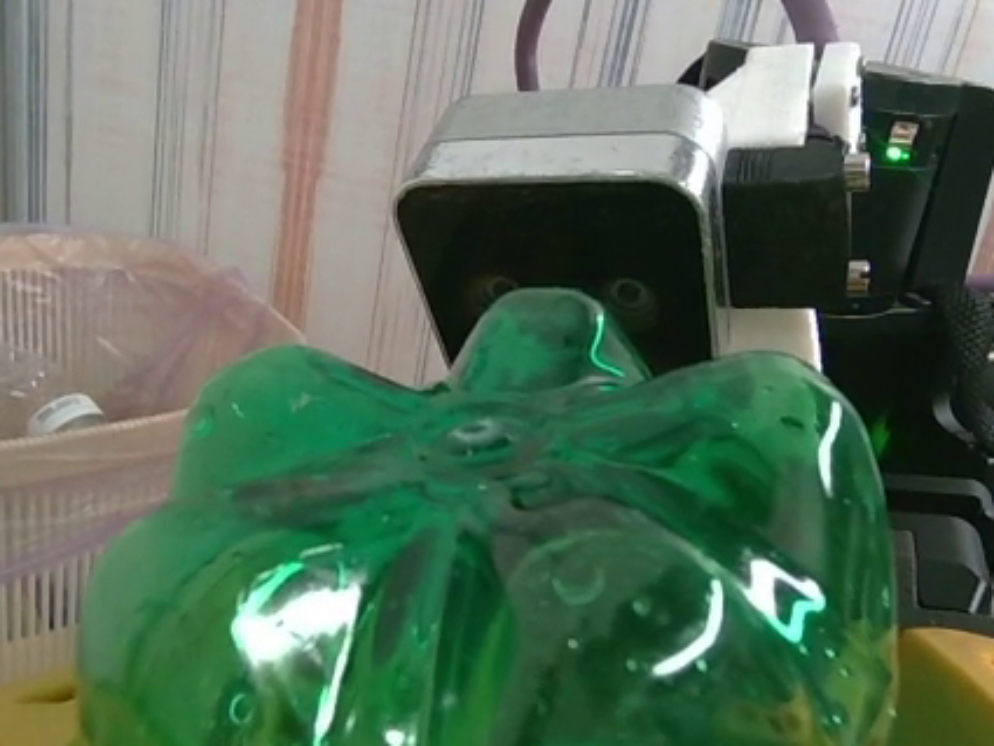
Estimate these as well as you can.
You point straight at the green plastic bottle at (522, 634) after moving 0 cm left and 3 cm up.
